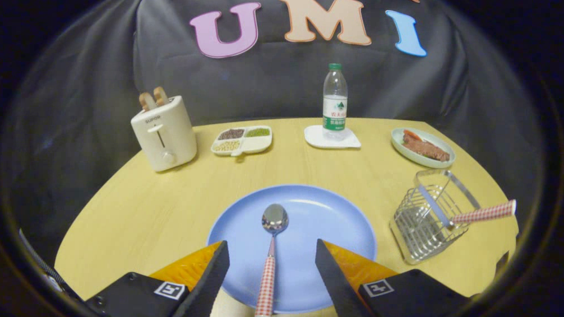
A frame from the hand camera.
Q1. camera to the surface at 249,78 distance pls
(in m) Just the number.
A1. 0.644

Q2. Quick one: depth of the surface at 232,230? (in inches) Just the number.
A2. 9.3

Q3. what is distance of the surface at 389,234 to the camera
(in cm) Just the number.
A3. 21.8

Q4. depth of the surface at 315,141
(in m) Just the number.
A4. 0.475

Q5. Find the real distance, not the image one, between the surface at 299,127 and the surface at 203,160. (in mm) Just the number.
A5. 313

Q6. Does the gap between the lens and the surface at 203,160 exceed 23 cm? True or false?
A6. true

